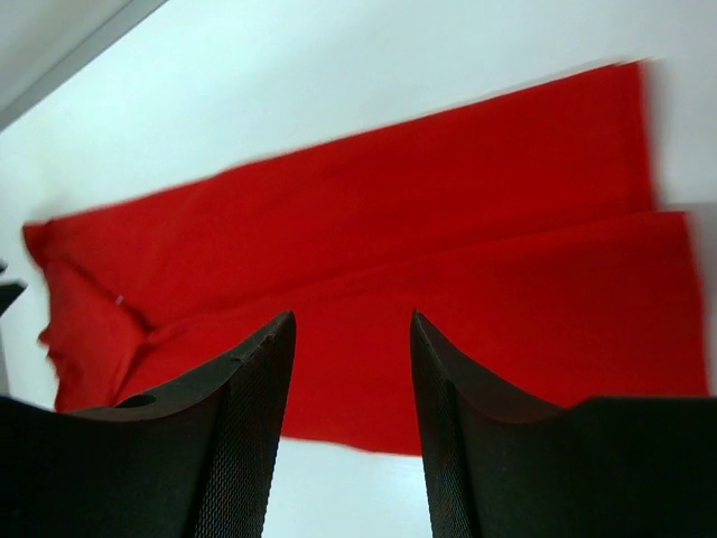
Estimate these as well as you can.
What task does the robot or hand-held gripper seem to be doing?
Folding or spreading a cloth
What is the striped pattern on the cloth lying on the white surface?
The cloth has no stripes; it is plain red.
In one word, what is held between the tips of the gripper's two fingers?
Nothing
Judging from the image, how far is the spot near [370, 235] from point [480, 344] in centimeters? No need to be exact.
9
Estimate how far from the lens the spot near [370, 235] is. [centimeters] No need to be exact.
27
